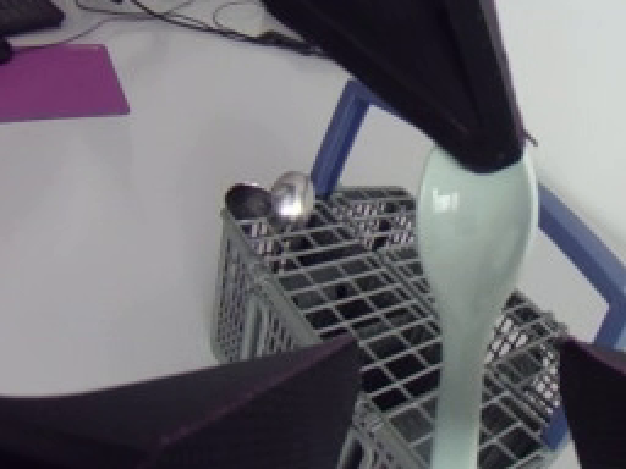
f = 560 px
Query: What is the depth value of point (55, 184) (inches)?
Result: 20.1 in
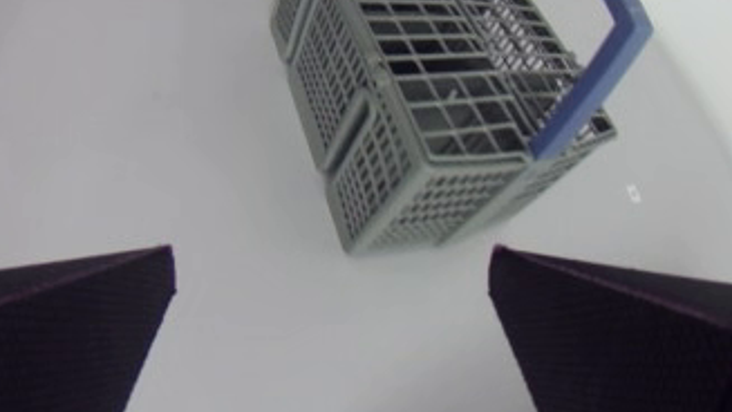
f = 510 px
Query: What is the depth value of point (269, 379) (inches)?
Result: 10.7 in
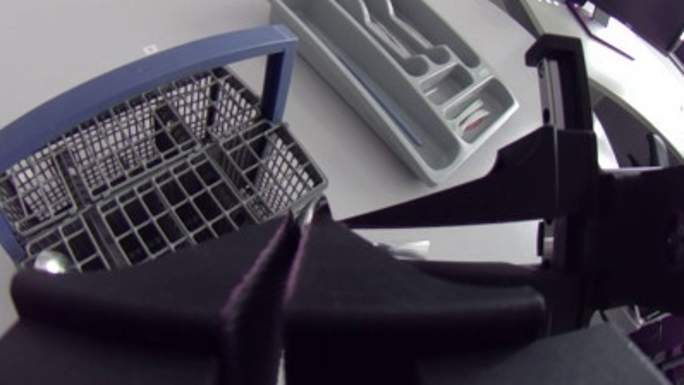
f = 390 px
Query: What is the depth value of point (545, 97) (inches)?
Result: 5.7 in
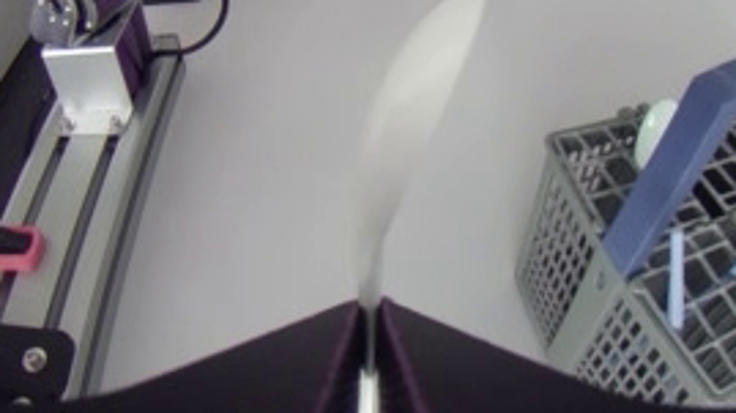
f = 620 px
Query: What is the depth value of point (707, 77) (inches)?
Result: 7.0 in
